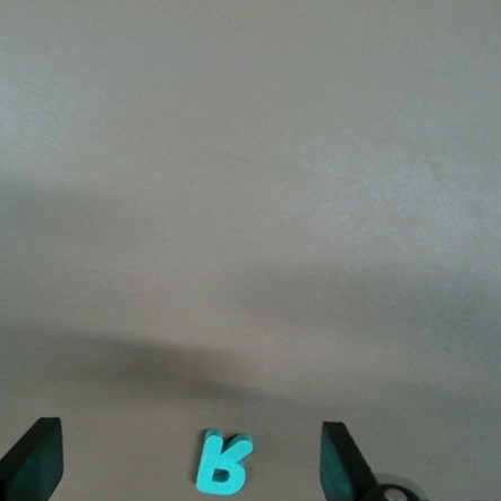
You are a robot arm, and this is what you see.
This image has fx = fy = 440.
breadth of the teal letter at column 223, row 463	2.4 cm
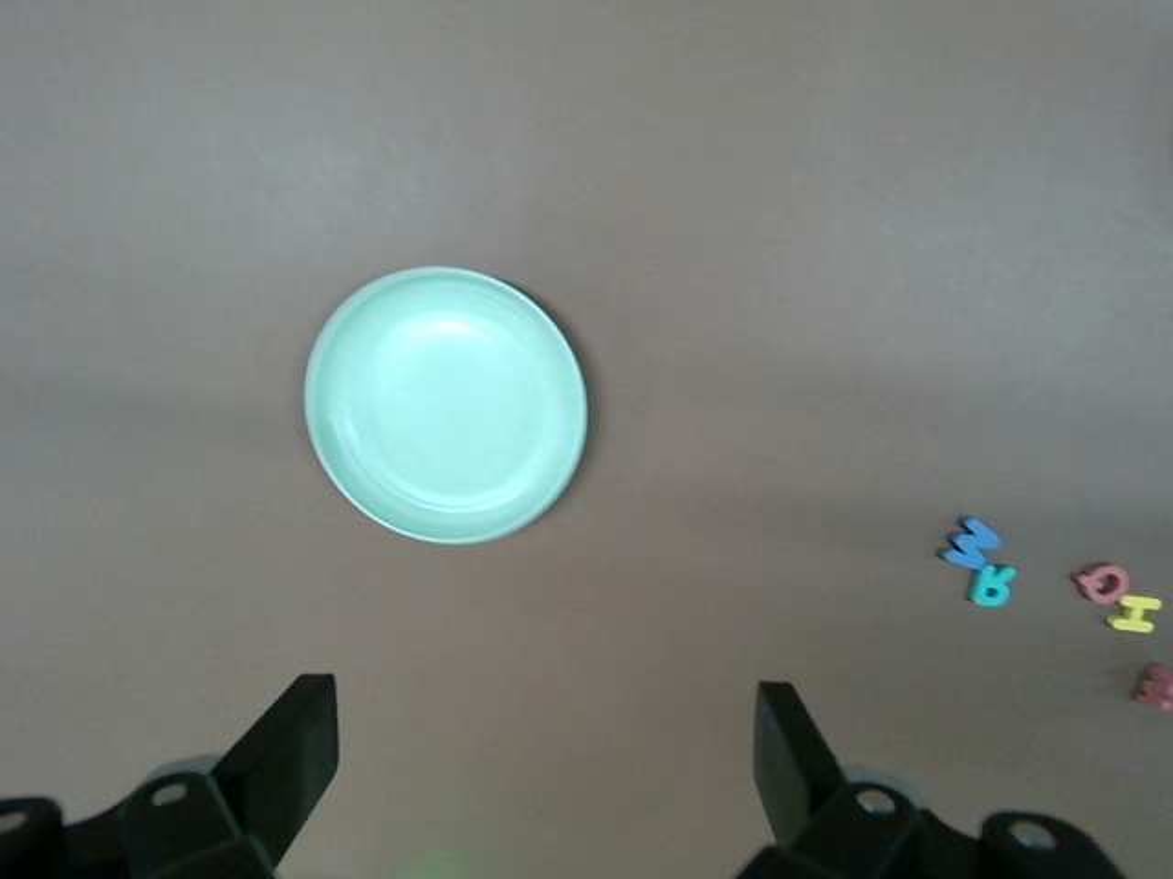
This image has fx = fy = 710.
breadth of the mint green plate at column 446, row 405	20.1 cm
